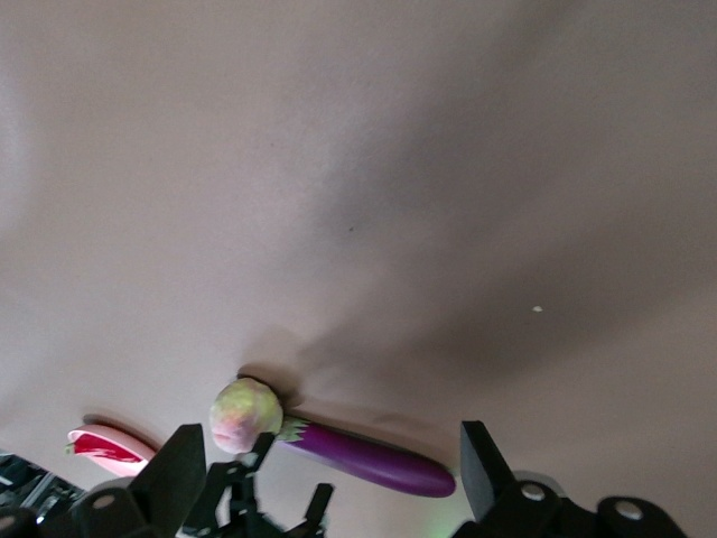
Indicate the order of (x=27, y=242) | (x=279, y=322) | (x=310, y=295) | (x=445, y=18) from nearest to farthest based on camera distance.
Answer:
(x=445, y=18) < (x=310, y=295) < (x=279, y=322) < (x=27, y=242)

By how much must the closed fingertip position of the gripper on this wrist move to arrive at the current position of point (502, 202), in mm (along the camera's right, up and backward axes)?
(94, 100, -91)

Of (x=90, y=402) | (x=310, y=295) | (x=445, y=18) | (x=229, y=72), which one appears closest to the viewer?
(x=445, y=18)

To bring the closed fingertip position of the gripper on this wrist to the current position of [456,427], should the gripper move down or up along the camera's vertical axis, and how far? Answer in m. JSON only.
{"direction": "down", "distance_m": 0.094}

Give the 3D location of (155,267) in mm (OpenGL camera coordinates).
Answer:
(-194, 3, -406)

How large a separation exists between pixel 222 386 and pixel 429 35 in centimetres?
44.9

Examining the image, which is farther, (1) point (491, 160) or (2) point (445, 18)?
(1) point (491, 160)

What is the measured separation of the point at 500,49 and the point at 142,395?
0.632m

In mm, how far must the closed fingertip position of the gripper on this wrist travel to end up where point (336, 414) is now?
332

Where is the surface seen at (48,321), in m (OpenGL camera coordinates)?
(-0.406, -0.065, -0.558)

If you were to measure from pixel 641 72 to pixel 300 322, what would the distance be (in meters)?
0.300

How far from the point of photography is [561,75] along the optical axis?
20.2 cm

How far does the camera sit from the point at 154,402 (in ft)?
2.060

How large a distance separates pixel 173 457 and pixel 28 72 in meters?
0.314

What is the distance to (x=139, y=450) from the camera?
74.7 cm

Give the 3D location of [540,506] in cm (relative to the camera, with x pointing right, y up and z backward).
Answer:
(4.1, -5.4, -9.8)

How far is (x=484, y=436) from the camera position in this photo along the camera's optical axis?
13.5 centimetres

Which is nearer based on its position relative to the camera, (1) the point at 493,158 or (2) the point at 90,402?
(1) the point at 493,158

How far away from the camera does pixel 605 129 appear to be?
8.34 inches

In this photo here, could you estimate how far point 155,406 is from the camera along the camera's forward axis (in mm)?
633

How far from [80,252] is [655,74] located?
1.575ft

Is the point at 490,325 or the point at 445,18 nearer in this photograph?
the point at 445,18

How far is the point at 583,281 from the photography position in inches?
10.73

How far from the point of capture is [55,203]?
0.389 meters

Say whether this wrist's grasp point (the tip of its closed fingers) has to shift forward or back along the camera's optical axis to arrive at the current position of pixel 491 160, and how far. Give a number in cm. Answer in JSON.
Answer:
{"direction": "forward", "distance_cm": 7.6}

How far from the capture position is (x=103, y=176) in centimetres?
34.6

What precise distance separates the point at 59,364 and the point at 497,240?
0.672m
